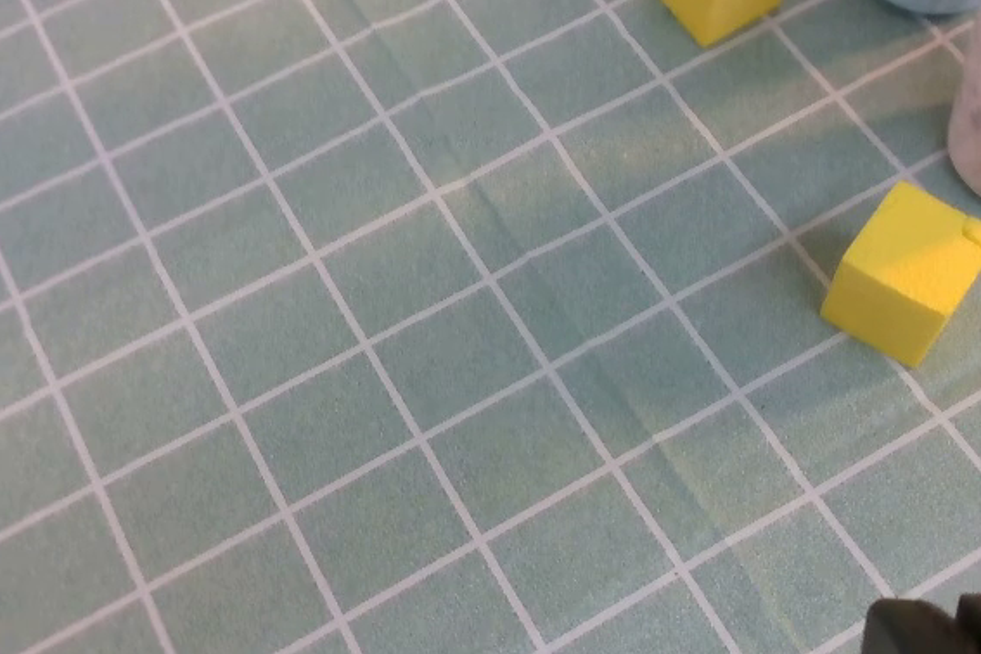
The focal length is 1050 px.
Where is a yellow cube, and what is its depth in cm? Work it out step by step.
Pixel: (909, 269)
Edges: (861, 340), (950, 207)
Apparent span = sqrt((950 - 861)^2 + (340 - 207)^2) = 160 px
True span ≈ 4.8 cm
Depth = focal length * true span / apparent span = 1050 * 4.8 / 160 = 31.5 cm
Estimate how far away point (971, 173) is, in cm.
35.3
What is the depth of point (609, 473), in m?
0.328
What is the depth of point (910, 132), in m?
0.377
